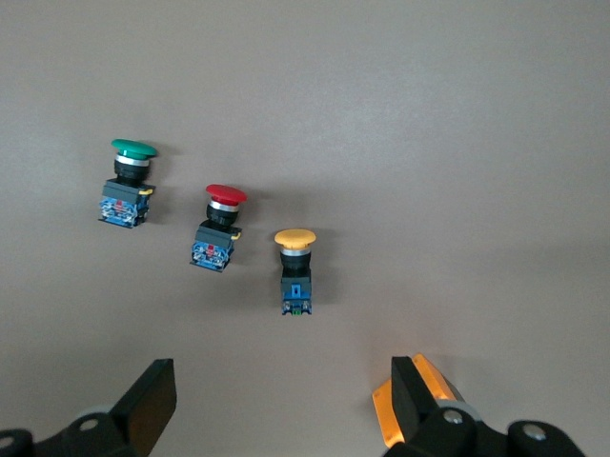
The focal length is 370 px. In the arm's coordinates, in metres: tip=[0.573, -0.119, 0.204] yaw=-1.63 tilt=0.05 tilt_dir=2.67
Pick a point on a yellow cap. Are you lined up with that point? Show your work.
Yellow cap: at (295, 238)
Where the gripper would land: (297, 261)
Error right in the picture ≈ -0.001 m
Error up in the picture ≈ 0.022 m
Picture right, in the arm's axes = (cos(yaw), sin(yaw)) = (cos(-1.63), sin(-1.63)) = (-0.059, -0.998)
Picture up, in the arm's axes = (-sin(yaw), cos(yaw)) = (0.998, -0.059)
Move = error right × picture right + error up × picture up = -0.001 × (-0.059, -0.998) + 0.022 × (0.998, -0.059) = (0.022, 0.000) m
Goal = tip + move = (0.573, -0.119) + (0.022, 0.000) = (0.595, -0.119) m
Distance to move = √(0.022² + 0.000²) = 0.022 m
Lined up (within 0.02 m)? 0.022 ≥ 0.02, so no
